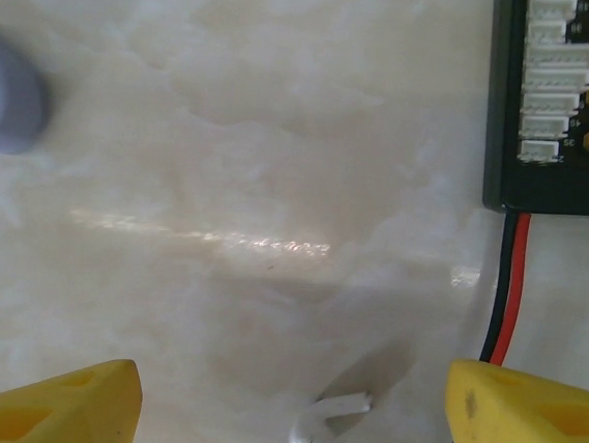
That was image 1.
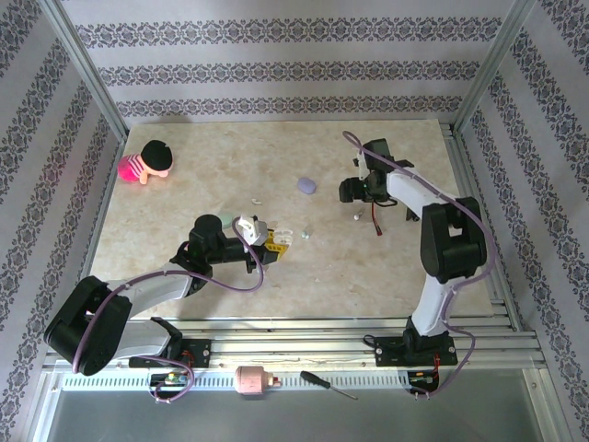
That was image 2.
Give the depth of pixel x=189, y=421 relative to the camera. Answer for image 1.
15.7 centimeters
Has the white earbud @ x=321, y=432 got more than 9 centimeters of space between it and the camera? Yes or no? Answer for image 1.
Yes
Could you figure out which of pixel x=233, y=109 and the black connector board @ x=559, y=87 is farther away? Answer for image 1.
Pixel x=233, y=109
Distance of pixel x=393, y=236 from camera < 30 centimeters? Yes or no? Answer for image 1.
Yes
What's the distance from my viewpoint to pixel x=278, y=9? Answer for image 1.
14.9 centimeters
